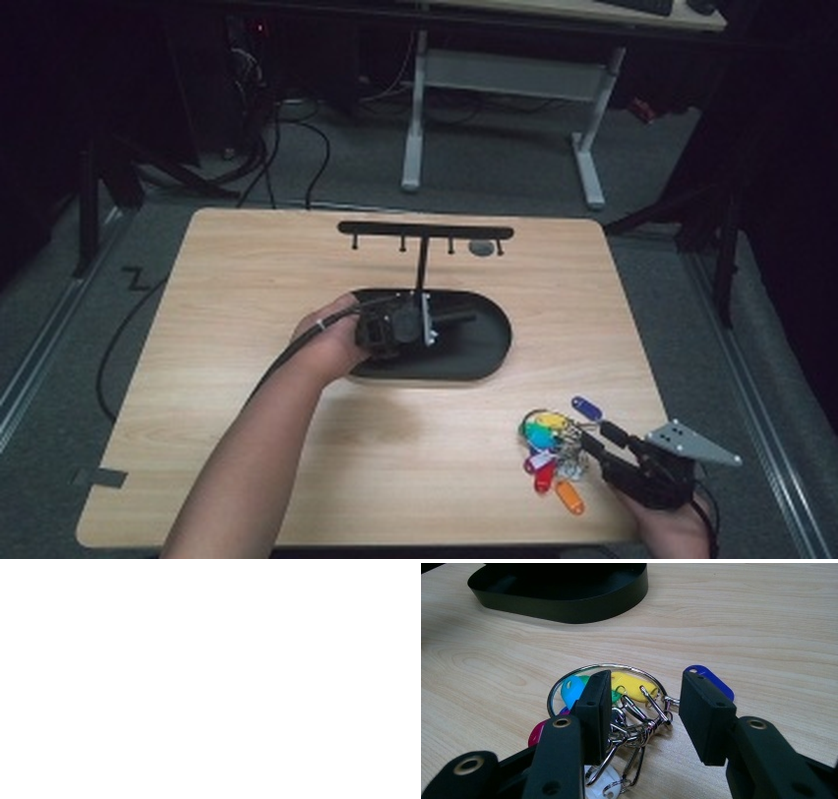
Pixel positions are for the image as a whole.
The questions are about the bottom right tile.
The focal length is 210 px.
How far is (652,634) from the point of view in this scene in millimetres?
224

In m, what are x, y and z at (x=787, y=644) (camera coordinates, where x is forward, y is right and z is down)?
(0.188, 0.141, -0.033)

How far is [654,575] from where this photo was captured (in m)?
0.315

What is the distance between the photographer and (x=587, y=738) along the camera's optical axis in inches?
2.95

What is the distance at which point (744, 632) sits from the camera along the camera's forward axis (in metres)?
0.206

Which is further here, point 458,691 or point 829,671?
point 458,691

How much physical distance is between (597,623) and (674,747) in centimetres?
17.0

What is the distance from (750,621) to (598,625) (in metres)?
0.161

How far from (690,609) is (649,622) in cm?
5.1

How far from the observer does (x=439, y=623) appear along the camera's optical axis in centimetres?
30.9

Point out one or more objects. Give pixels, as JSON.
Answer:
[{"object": "silver ring", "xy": [637, 671]}]

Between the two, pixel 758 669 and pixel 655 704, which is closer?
pixel 655 704

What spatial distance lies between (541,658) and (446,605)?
26.2cm

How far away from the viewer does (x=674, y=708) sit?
0.160 meters

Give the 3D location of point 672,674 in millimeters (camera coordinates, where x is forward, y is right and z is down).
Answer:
(183, 37, -5)

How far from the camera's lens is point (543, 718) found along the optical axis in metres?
0.171

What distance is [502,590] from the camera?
356 millimetres

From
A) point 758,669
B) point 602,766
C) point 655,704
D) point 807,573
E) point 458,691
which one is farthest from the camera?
point 807,573
